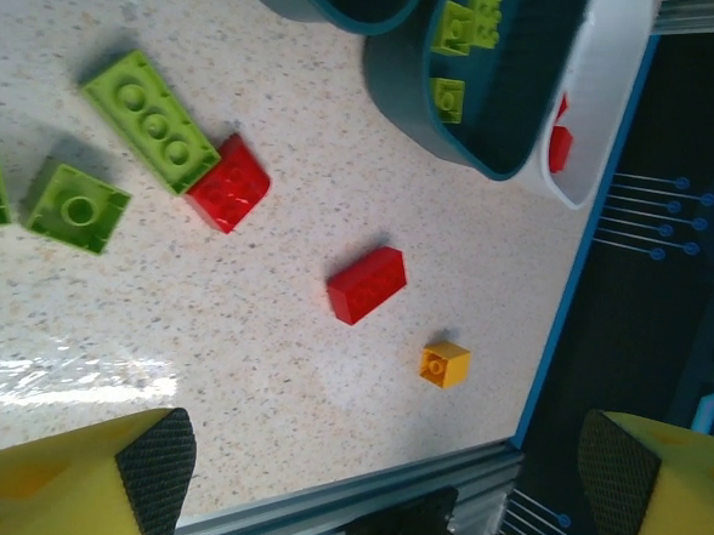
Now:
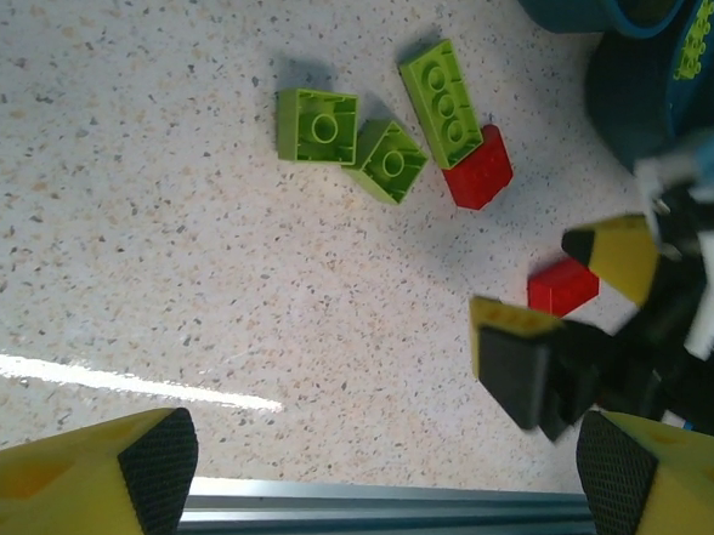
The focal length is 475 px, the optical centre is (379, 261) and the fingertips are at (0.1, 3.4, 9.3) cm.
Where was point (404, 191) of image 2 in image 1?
[105, 238]
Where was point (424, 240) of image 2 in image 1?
[174, 272]
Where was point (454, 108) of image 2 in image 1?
[170, 128]
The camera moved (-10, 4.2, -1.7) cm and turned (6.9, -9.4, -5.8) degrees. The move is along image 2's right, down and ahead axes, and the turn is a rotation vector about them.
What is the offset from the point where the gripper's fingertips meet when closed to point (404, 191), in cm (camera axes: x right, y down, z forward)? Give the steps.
Same point in image 1: (105, 238)
Lens distortion: small
Without the rotation = (105, 238) rotated by (-6.9, 9.4, 5.8) degrees = (202, 273)
Parallax in x = 202 − 404 = -202 px
Pixels from centre = 202 − 379 = -177 px
Depth = (focal length × move right − pixels from centre × move ahead) ÷ parallax = (475 × (-10) − (-177) × (-1.7)) ÷ (-202) = (-4750 − 300.9) ÷ (-202) = -5050.9 ÷ (-202) = 25.0 cm
Right of the camera = (x − centre x) × depth ÷ focal length = (404 − 379) × 25.0 ÷ 475 = 1.3 cm
Down from the camera = (y − centre y) × depth ÷ focal length = (191 − 261) × 25.0 ÷ 475 = -3.7 cm
Offset = (right, down, depth) − fingertips = (1.3, -3.7, 25.0) − (0.1, 3.4, 9.3) = (1.2, -7.1, 15.7) cm
Between the fingers? no
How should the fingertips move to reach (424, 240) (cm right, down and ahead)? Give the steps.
Same point in image 1: (174, 272)
Lens distortion: small
Without the rotation = (174, 272) rotated by (-6.9, 9.4, 5.8) degrees = (257, 311)
Parallax in x = 257 − 424 = -167 px
Pixels from centre = 257 − 379 = -122 px
Depth = (focal length × move right − pixels from centre × move ahead) ÷ parallax = (475 × (-10) − (-122) × (-1.7)) ÷ (-167) = (-4750 − 207.4) ÷ (-167) = -4957.4 ÷ (-167) = 29.7 cm
Right of the camera = (x − centre x) × depth ÷ focal length = (424 − 379) × 29.7 ÷ 475 = 2.8 cm
Down from the camera = (y − centre y) × depth ÷ focal length = (240 − 261) × 29.7 ÷ 475 = -1.3 cm
Offset = (right, down, depth) − fingertips = (2.8, -1.3, 29.7) − (0.1, 3.4, 9.3) = (2.7, -4.7, 20.4) cm
Between the fingers? no
